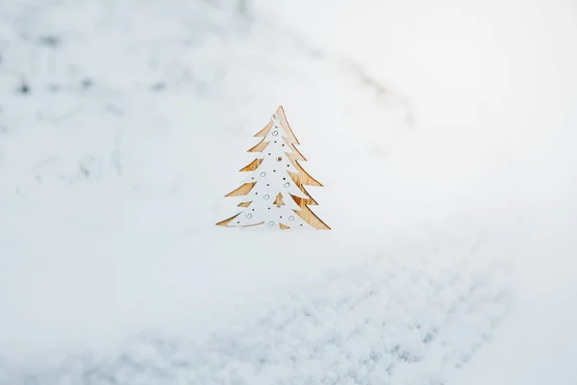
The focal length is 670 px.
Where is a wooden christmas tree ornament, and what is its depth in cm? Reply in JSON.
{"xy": [276, 183], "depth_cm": 63.5}
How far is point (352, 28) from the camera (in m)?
0.712
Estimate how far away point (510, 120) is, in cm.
74.6
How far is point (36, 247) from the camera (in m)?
0.577
